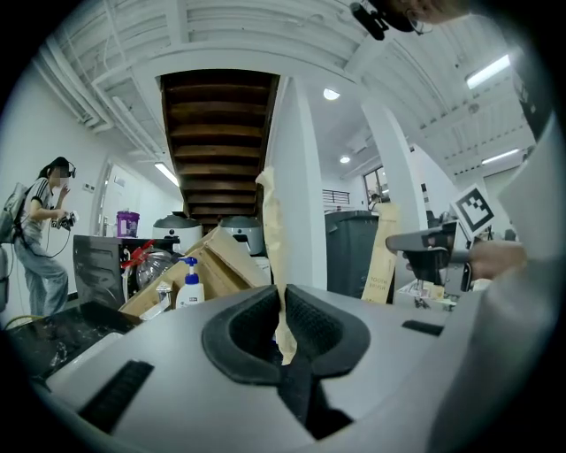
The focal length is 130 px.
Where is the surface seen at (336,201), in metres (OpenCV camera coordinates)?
(2.528, -1.006, 5.871)

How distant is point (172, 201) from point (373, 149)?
24.357ft

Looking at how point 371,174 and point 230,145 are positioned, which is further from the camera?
point 371,174

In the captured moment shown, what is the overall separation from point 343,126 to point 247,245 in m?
4.973

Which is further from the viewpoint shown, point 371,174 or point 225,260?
point 371,174

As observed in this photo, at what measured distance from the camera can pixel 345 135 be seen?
418.6 centimetres

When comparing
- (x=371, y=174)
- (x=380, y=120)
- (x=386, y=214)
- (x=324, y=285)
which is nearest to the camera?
(x=386, y=214)

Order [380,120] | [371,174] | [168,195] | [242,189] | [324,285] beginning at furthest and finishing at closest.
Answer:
[371,174], [168,195], [242,189], [380,120], [324,285]

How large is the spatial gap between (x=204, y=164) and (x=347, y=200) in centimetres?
605.9

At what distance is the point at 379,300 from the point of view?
0.194m

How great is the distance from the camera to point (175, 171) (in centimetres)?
148.9

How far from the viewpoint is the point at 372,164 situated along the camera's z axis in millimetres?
5103

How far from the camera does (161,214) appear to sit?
8.179 feet

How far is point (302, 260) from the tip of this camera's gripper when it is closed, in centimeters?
76.8

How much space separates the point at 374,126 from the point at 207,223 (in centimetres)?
284.3

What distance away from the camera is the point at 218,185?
74.92 inches

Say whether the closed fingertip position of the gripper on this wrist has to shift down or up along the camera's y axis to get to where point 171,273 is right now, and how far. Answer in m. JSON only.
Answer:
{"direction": "down", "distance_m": 0.101}

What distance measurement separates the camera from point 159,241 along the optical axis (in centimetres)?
76.1

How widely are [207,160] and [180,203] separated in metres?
2.580

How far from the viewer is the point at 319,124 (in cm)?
372.0

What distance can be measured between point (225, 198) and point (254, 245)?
1.181 metres

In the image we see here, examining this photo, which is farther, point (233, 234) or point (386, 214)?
point (233, 234)

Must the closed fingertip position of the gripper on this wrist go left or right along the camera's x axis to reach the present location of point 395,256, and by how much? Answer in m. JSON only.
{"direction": "right", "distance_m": 0.204}

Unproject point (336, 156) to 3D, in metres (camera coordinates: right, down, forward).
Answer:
(2.397, -2.938, 5.257)

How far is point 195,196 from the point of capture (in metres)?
1.980

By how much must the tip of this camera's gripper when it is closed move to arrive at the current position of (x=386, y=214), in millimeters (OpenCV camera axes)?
(206, -71, 120)

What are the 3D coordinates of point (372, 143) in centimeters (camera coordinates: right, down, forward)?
(365.3, -319.0, 428.1)
